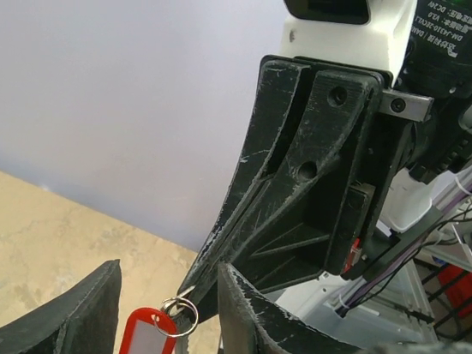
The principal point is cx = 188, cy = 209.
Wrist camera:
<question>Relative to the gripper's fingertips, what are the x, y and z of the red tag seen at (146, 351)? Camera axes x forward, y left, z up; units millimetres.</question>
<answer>(6, 10, -35)</answer>
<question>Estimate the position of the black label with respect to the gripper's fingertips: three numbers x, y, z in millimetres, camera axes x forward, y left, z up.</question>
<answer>(40, -141, 120)</answer>
